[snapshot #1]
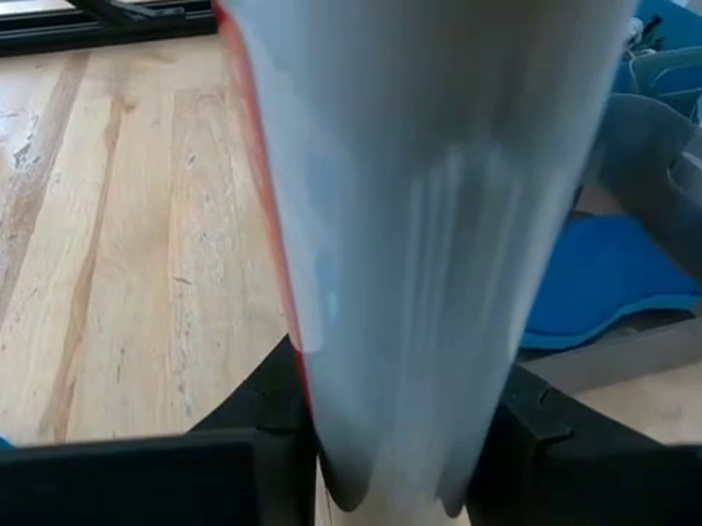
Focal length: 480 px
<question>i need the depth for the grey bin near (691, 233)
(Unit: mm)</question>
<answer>263 mm</answer>
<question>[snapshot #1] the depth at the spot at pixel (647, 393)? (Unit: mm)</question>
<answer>237 mm</answer>
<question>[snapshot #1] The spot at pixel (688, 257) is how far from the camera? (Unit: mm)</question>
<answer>267 mm</answer>
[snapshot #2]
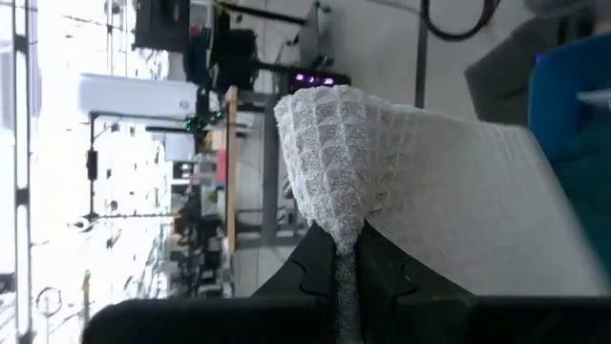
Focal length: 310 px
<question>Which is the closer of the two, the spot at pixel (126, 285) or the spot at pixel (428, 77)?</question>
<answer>The spot at pixel (428, 77)</answer>
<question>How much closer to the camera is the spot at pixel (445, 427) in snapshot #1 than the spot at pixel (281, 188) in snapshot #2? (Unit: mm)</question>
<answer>2515 mm</answer>
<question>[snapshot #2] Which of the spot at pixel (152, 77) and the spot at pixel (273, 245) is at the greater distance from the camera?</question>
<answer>The spot at pixel (152, 77)</answer>
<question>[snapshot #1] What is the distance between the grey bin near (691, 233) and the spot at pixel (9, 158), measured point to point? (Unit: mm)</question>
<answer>490 mm</answer>
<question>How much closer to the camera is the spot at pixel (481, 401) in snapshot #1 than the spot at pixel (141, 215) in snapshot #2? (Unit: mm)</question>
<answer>3996 mm</answer>
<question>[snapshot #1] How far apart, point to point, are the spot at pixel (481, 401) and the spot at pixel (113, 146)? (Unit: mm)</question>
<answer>410 mm</answer>
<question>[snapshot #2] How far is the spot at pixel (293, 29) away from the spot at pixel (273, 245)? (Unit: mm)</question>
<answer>2210 mm</answer>
